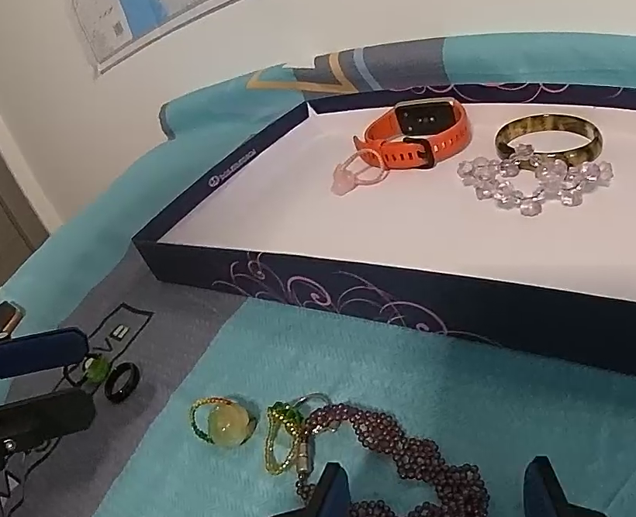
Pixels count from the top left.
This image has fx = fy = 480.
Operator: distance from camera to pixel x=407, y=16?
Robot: 386 millimeters
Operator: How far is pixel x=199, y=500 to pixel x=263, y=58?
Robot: 484 millimeters
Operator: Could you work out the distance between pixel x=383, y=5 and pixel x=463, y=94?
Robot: 164 millimeters
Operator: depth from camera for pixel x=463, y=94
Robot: 294 millimeters
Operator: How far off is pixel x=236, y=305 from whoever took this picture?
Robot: 234 millimeters
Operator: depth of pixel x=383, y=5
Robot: 393 millimeters
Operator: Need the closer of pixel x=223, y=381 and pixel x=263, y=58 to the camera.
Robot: Pixel x=223, y=381
